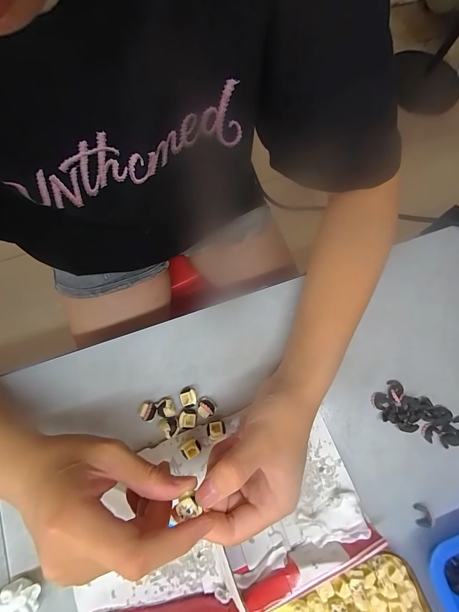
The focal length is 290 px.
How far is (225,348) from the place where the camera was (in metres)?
0.284

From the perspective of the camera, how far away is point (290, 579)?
0.214 m

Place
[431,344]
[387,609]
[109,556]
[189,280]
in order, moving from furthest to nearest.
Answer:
1. [189,280]
2. [431,344]
3. [387,609]
4. [109,556]

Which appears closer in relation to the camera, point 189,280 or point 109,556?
point 109,556

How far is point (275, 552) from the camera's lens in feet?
0.758

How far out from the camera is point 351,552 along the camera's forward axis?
0.741 ft

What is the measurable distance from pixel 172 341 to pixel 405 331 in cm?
23.7

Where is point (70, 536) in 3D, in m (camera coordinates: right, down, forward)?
(-0.077, 0.112, 0.141)

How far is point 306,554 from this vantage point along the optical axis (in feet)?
0.755

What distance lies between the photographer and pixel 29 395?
261 mm

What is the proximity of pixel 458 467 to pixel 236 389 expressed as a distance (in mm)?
212

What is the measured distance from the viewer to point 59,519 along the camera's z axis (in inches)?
5.75

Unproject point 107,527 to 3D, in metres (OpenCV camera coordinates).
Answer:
(-0.061, 0.111, 0.146)

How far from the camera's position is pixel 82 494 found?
0.513 feet

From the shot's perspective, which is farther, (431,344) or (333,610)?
(431,344)

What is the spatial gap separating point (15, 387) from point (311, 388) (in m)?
0.258

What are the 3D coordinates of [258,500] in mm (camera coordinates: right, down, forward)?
(19, 128, 192)

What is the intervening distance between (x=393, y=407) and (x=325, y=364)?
104mm

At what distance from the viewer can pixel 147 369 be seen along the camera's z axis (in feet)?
0.908

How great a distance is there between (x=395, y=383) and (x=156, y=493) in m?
0.232

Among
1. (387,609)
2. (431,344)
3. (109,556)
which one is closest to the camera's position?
(109,556)

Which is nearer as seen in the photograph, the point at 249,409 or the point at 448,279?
the point at 249,409

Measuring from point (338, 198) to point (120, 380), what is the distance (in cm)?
27.0
